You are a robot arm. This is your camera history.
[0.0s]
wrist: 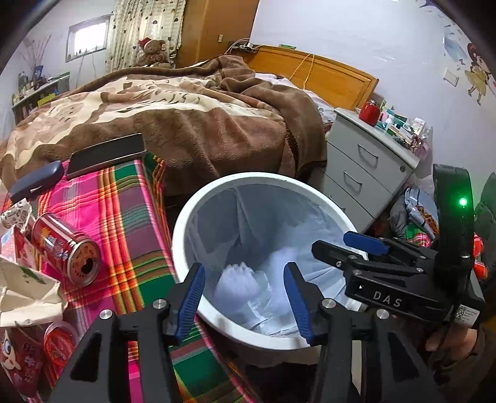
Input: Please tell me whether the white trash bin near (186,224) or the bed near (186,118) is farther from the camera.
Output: bed
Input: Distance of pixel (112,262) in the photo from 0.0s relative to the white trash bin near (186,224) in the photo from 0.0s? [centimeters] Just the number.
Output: 8.9
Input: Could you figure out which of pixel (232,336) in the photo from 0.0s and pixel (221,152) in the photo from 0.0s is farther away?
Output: pixel (221,152) in the photo from 0.0s
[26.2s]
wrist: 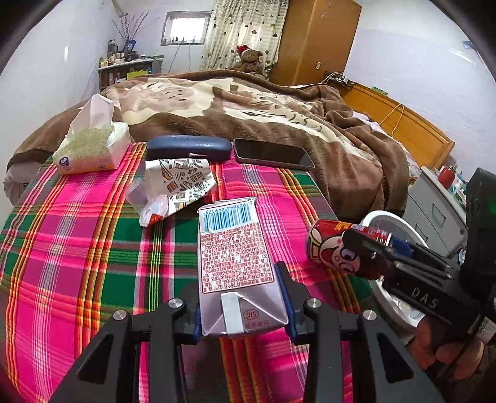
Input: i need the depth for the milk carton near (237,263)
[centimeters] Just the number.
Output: 9.3
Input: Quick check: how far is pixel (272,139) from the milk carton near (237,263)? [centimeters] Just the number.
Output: 49.5
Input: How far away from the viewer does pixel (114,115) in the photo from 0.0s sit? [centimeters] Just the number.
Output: 43.8
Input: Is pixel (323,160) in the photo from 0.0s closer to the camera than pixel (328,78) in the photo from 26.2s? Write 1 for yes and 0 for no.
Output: 1
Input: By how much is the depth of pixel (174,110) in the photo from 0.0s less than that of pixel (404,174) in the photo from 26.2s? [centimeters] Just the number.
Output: 12.2
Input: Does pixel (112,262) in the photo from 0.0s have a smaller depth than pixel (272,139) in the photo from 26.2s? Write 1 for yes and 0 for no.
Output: 1
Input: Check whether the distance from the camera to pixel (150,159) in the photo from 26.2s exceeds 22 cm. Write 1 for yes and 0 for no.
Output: 1
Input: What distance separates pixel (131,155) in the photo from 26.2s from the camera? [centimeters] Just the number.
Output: 27.9
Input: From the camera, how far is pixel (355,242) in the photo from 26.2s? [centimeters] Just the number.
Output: 13.9
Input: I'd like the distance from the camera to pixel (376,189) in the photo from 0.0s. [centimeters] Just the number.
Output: 60.3
